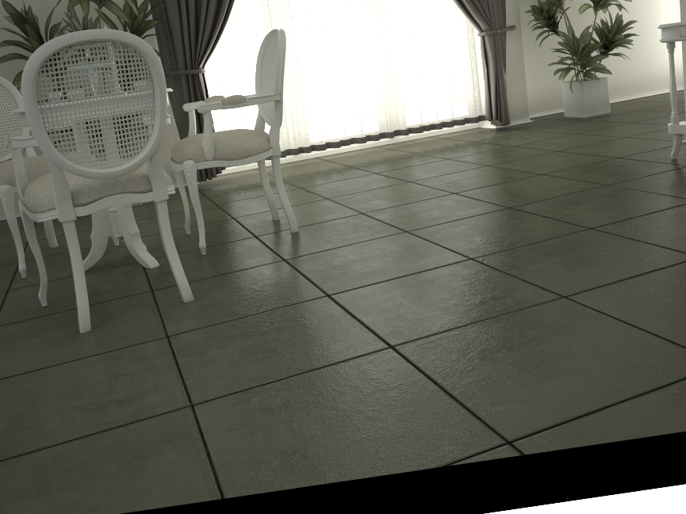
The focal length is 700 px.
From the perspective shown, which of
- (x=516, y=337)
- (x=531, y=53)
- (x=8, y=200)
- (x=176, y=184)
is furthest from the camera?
(x=531, y=53)

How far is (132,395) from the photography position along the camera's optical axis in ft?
6.67

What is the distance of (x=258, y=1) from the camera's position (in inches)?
227

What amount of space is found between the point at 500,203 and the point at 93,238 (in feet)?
6.78

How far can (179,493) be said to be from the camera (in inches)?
60.3

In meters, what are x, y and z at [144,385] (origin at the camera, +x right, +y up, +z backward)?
(-0.57, -0.37, -2.09)

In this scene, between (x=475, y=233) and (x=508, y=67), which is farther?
(x=508, y=67)

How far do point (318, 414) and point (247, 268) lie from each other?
146 centimetres

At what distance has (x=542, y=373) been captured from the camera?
180cm

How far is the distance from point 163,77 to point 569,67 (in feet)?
16.8

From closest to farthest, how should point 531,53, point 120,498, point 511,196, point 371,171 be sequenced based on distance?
point 120,498
point 511,196
point 371,171
point 531,53

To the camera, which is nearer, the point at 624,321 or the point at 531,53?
the point at 624,321

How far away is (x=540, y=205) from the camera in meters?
3.50

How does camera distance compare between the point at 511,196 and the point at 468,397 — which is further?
the point at 511,196

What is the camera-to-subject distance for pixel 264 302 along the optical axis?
105 inches

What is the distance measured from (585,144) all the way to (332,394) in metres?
3.93

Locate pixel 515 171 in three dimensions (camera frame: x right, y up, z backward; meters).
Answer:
(1.12, 0.55, -4.48)

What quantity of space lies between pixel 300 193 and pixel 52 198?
2.36 m

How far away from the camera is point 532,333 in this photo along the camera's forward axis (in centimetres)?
203

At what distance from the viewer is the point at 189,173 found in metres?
3.38

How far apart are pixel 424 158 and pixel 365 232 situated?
2.28 meters

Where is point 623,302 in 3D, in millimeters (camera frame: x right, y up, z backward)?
(861, -141, -2152)

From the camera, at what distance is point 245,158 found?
3477 mm
